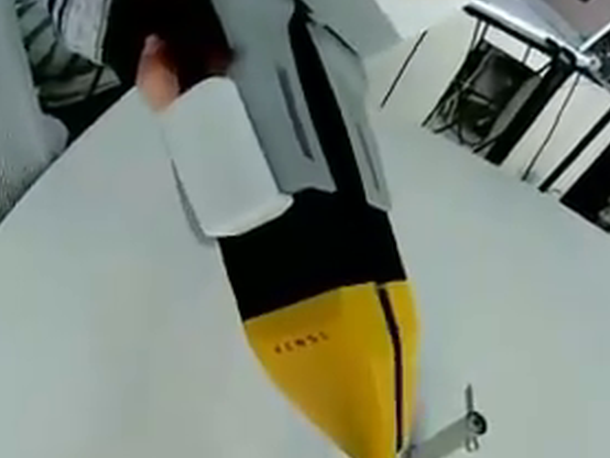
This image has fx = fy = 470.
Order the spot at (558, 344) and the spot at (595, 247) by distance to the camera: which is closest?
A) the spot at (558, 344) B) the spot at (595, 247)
A

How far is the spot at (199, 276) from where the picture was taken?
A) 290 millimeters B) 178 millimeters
A

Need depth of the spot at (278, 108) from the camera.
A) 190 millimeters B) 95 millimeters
B

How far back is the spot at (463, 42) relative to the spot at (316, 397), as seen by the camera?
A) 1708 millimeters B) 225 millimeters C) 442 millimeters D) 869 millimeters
A

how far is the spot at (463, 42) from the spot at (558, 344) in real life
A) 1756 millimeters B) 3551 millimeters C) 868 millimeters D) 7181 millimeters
A

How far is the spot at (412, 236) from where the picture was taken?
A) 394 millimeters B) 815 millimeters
A

